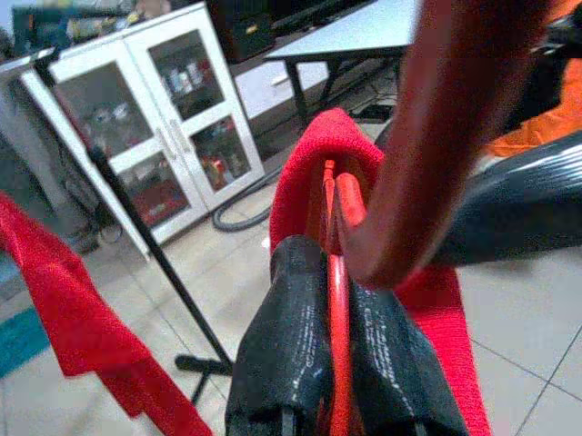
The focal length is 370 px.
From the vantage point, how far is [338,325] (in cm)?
6.5

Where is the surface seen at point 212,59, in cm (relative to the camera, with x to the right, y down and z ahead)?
(-30.9, -63.0, 138.6)

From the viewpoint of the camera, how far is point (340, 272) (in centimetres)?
7.0

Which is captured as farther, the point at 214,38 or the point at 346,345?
the point at 214,38

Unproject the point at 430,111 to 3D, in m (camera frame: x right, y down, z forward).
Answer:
(0.019, -0.015, 0.049)

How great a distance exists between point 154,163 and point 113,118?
0.668 feet

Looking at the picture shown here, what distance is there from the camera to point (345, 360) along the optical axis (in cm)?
6.2

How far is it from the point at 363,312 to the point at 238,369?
24 mm

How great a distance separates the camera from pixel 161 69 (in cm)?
130.0

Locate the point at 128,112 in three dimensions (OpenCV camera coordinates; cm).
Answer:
(-57.5, -39.3, 127.0)

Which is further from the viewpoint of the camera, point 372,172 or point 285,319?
point 372,172

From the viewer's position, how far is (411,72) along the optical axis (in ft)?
0.165

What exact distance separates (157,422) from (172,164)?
966 millimetres

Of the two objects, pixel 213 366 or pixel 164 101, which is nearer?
pixel 213 366

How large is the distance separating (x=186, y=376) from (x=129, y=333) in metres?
0.581

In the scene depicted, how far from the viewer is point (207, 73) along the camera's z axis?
1.406 metres

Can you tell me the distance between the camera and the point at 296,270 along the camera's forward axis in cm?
7.5

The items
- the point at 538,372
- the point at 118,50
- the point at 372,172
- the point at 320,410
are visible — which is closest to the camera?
the point at 320,410

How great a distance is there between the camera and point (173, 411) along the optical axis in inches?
24.89

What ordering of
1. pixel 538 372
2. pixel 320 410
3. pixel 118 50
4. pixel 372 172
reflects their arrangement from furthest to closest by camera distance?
pixel 118 50 → pixel 538 372 → pixel 372 172 → pixel 320 410

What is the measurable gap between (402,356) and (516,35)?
0.161ft

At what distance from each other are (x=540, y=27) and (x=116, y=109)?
4.627 feet

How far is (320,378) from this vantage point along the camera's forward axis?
5.7 cm
